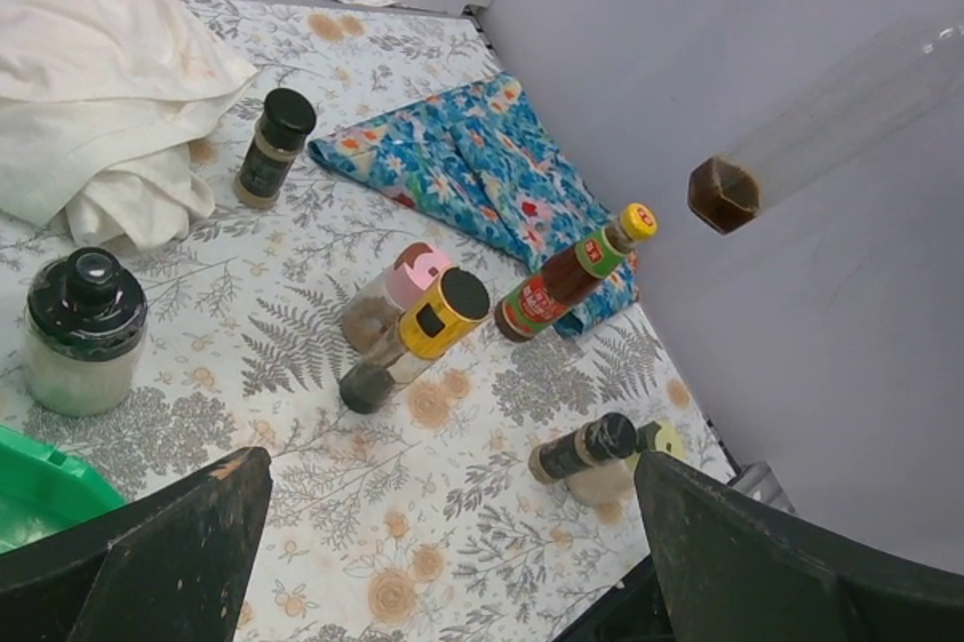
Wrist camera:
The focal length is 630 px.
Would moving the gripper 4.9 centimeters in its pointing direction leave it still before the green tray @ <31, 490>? Yes.
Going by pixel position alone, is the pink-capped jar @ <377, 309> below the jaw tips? No.
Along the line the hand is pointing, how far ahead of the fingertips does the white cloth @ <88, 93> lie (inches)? 14.1
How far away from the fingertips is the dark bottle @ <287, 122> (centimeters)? 41.2
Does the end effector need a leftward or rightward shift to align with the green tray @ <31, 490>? left
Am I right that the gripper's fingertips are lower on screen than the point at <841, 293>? Yes.
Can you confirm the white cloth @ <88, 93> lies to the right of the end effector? No.
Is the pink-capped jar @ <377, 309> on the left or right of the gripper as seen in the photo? left
